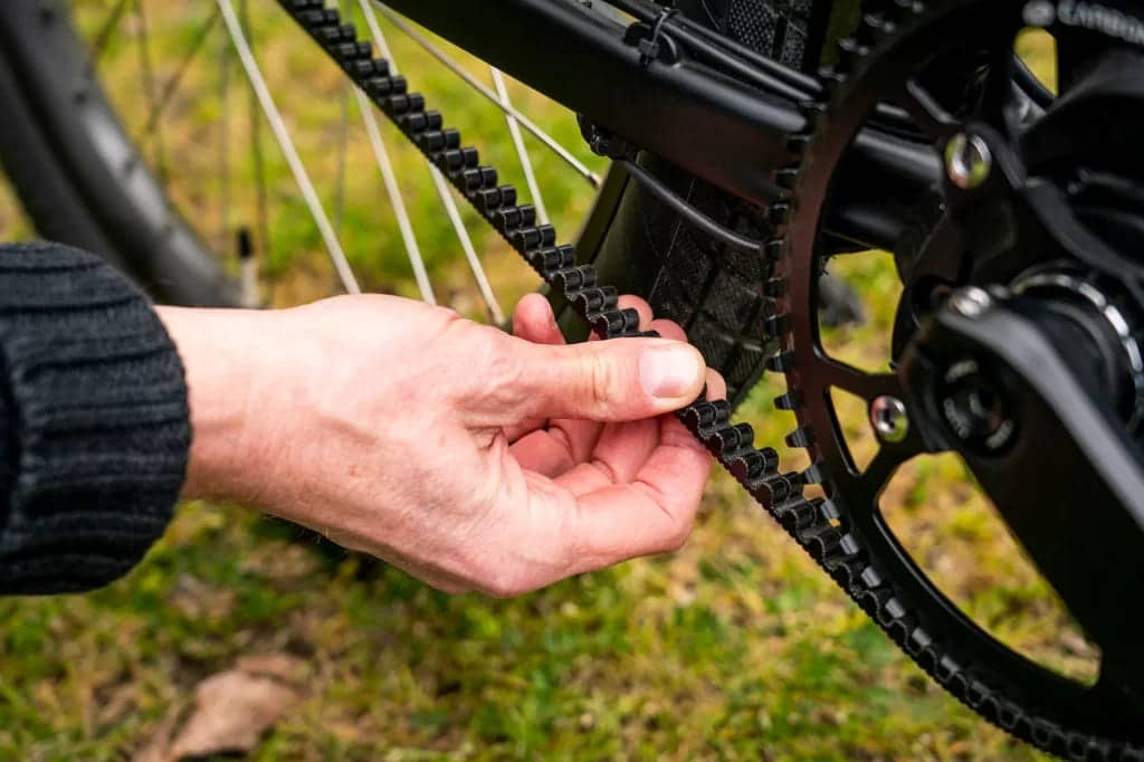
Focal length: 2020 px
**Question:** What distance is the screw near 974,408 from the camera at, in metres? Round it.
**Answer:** About 0.62 m

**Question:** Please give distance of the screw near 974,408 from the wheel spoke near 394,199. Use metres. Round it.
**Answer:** About 0.36 m

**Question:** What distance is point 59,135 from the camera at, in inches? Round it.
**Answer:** About 44 in

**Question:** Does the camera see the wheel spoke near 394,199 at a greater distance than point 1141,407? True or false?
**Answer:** True

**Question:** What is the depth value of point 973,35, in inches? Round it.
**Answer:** About 24 in

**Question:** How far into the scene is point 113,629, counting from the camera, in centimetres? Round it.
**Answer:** About 97 cm

